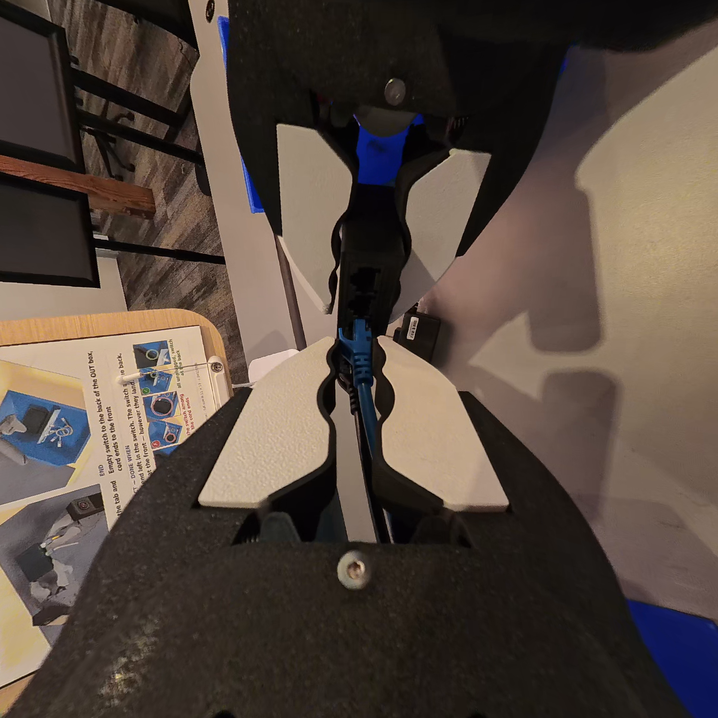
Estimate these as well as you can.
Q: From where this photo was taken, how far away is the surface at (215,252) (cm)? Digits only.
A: 197.9
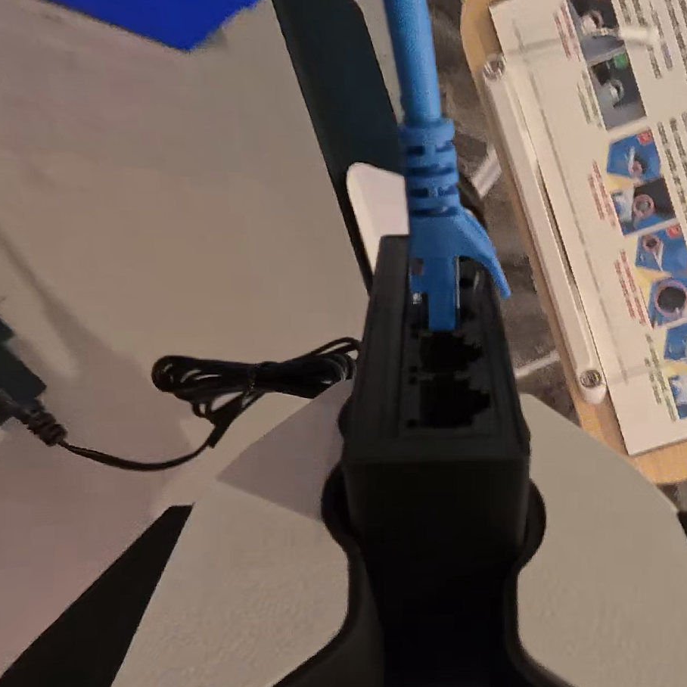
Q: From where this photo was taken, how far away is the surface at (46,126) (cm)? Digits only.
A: 32.5
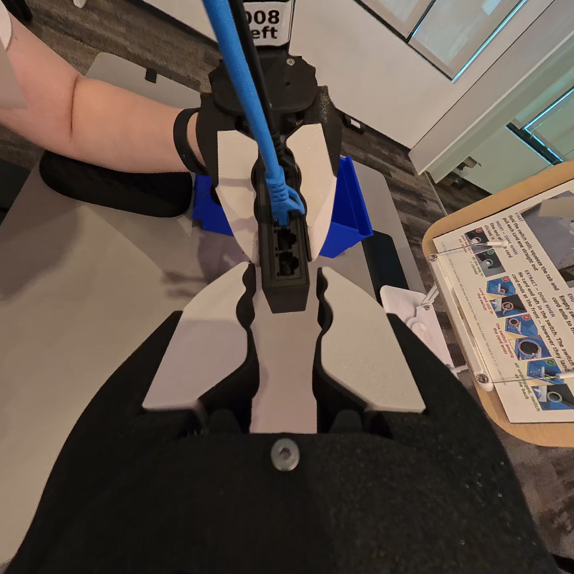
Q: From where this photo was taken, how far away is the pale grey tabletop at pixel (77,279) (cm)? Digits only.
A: 28.6
